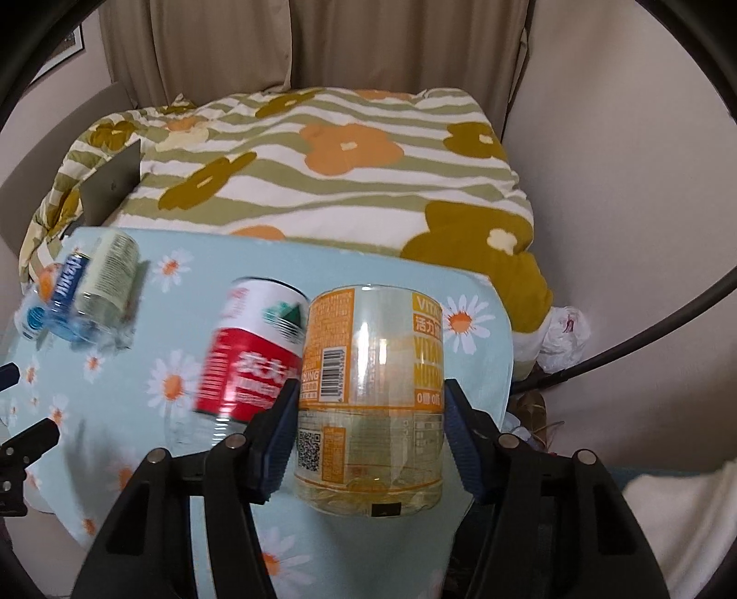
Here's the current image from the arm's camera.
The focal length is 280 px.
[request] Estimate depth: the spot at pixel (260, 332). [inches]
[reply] It's about 6.0in away.
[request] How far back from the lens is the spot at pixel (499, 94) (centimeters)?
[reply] It's about 84.2cm away.
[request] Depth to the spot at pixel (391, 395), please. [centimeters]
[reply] About 8.7cm.
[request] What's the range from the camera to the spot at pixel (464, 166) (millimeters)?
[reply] About 613mm.
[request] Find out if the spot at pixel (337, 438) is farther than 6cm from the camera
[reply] yes
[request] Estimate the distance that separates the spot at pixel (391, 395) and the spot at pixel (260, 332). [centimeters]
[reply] It comes to 9.5cm.
